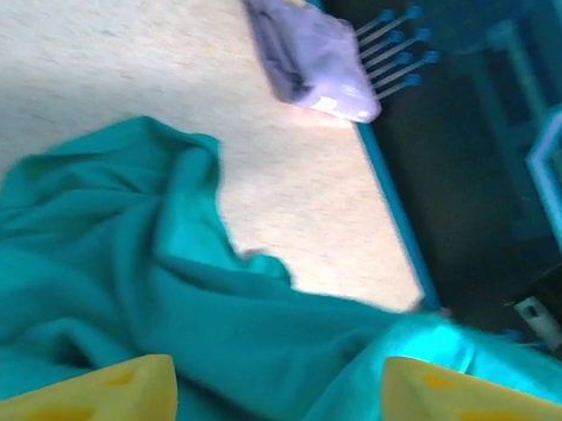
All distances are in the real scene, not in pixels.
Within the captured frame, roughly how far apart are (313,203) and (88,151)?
0.297 metres

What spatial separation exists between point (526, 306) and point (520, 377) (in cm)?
10.2

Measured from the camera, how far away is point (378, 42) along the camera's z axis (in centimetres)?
74.3

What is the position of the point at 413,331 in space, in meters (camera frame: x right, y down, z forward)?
(0.033, 0.030, 0.115)

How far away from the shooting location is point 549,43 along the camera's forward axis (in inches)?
24.04

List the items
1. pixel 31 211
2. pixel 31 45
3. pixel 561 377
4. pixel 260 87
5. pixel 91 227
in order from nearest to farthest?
1. pixel 561 377
2. pixel 31 211
3. pixel 91 227
4. pixel 31 45
5. pixel 260 87

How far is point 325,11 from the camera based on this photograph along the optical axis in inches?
30.84

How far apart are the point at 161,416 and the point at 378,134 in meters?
0.735

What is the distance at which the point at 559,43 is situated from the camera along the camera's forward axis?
605 millimetres

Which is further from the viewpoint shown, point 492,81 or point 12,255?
point 492,81

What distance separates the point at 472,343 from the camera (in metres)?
0.120

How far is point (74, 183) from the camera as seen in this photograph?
1.081 feet

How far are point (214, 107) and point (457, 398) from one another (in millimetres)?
459

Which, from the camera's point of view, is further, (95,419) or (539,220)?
(539,220)

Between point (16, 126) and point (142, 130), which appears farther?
point (142, 130)

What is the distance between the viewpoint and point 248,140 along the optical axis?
524 millimetres

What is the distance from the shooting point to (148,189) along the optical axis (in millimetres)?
374

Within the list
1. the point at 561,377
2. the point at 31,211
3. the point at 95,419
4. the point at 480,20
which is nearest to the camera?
the point at 95,419

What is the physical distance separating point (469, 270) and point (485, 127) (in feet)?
0.732

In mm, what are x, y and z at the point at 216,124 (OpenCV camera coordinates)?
(-69, -92, 492)

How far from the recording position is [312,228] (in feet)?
1.851

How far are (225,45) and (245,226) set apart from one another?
0.730 ft

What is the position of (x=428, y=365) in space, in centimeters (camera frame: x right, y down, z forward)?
(2.6, 2.8, 8.4)
